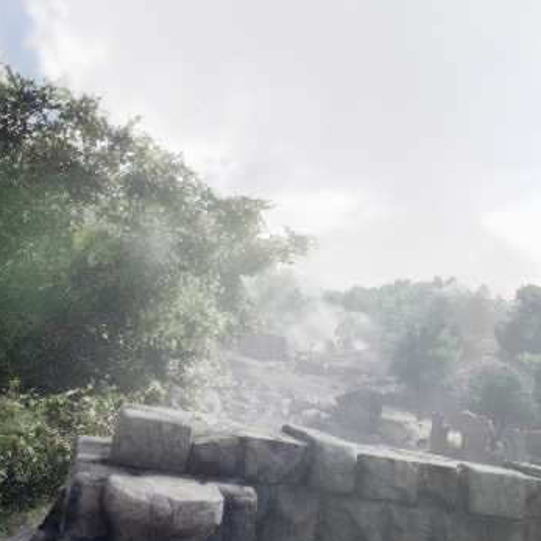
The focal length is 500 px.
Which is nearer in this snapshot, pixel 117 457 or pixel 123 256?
pixel 117 457

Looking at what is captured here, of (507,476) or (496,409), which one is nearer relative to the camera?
(507,476)

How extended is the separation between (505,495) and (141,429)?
3.16 meters

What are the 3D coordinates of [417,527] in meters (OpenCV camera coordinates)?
(1.18, 2.10, 4.32)

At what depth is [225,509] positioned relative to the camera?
3.56 m

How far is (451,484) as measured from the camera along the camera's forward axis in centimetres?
448

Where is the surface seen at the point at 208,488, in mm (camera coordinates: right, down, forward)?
(-437, 1469, 3470)

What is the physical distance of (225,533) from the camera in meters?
3.54

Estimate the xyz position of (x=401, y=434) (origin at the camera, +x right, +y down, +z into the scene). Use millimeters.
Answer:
(13466, 16965, 54339)

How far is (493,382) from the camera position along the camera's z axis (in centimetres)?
5603

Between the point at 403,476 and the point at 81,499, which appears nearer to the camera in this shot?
the point at 81,499

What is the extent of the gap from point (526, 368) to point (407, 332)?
566 inches

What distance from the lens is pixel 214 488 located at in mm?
3506

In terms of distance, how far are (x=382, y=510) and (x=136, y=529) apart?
82.5 inches

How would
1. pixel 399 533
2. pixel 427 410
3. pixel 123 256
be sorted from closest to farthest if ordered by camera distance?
pixel 399 533
pixel 123 256
pixel 427 410

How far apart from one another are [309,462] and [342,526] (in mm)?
553

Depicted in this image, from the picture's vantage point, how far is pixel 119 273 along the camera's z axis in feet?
21.5

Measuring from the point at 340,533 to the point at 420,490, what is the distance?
785 millimetres

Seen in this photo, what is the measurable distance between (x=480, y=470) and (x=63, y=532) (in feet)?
11.1

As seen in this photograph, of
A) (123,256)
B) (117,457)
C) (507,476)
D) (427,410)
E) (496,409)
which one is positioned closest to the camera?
(117,457)

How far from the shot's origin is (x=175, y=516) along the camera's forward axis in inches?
122

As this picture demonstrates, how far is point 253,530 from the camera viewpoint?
3638 mm

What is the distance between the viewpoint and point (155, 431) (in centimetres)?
372
